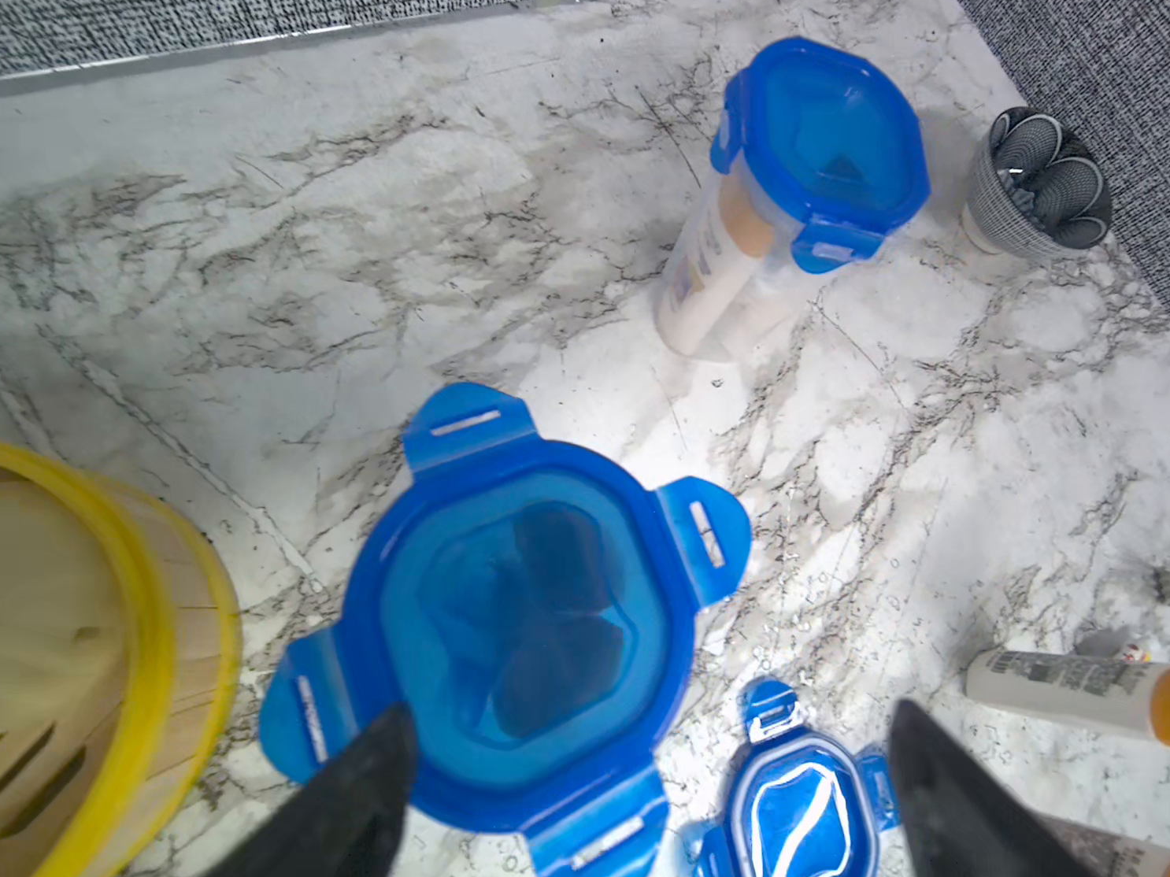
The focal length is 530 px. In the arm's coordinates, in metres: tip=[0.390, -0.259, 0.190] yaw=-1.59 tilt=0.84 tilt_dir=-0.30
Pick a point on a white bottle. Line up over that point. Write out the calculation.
White bottle: at (1055, 686)
Where the gripper would land: (597, 697)
Gap right in the image ≈ 0.260 m
Gap up in the image ≈ -0.015 m (measured in the arm's xy plane; from this camera angle, the point appears above the landing spot)
Image right, in the arm's axes = (cos(yaw), sin(yaw)) = (cos(-1.59), sin(-1.59)) = (-0.019, -1.000)
Image up, in the arm's axes = (-sin(yaw), cos(yaw)) = (1.000, -0.019)
Move = gap right × image right + gap up × image up = 0.260 × (-0.019, -1.000) + (-0.015) × (1.000, -0.019) = (-0.020, -0.260) m
New position = tip + move = (0.390, -0.259) + (-0.020, -0.260) = (0.370, -0.519) m
Length of the move = √((-0.020)² + (-0.260)²) = 0.261 m
Lined up before the move (within 0.02 m)? 0.261 ≥ 0.02, so no
